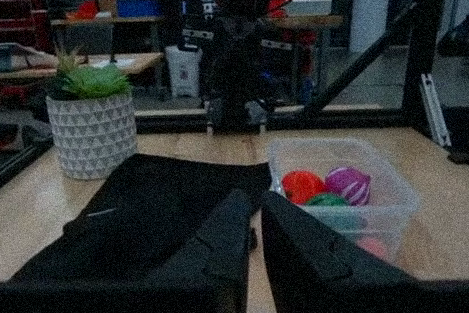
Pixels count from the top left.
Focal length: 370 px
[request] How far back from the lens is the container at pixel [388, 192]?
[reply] About 36.0 cm
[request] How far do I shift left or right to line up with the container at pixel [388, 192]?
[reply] Right 15.2 cm
